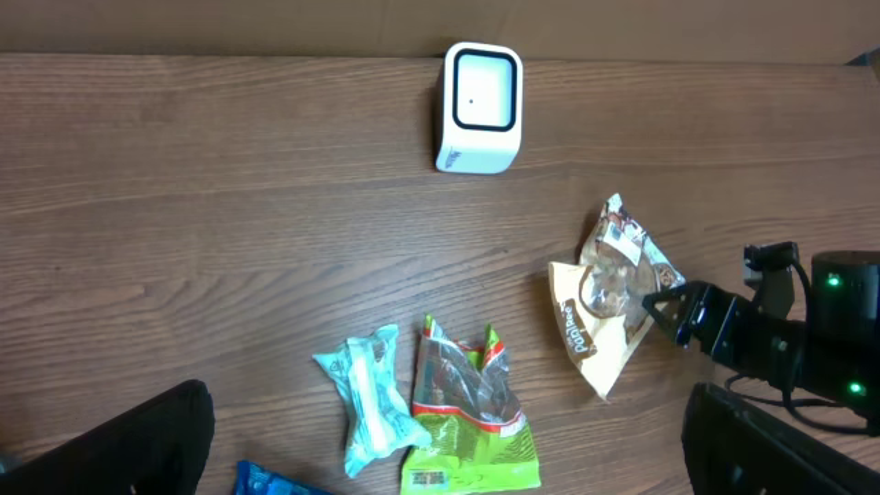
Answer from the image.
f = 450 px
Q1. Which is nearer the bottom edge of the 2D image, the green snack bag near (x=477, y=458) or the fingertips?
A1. The green snack bag near (x=477, y=458).

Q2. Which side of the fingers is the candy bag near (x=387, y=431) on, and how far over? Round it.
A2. Left by 0.05 m.

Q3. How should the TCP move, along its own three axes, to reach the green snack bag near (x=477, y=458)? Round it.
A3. Right by 0.03 m; down by 0.30 m; forward by 0.22 m.

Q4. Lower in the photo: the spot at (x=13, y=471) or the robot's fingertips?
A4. The spot at (x=13, y=471).

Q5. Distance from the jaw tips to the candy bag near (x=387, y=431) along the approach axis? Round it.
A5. 0.22 m.

